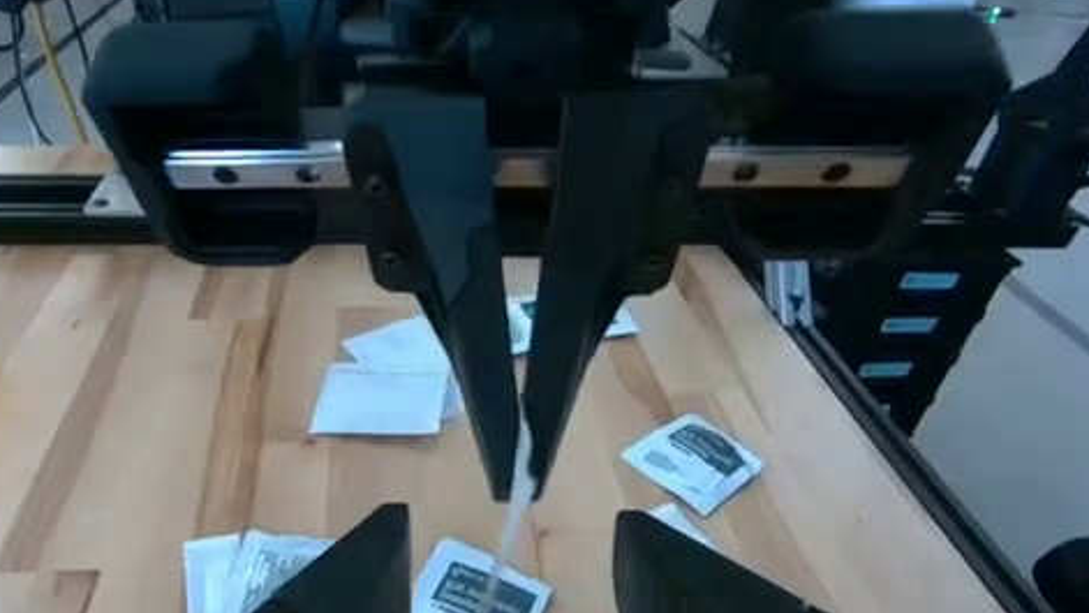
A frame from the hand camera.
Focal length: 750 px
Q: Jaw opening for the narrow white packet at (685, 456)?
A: 5 cm.
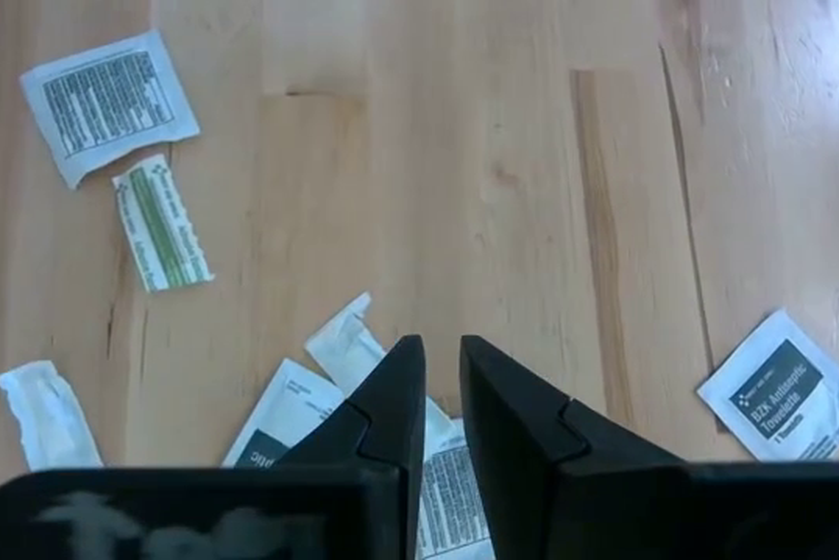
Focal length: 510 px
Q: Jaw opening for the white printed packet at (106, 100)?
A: 5 cm.
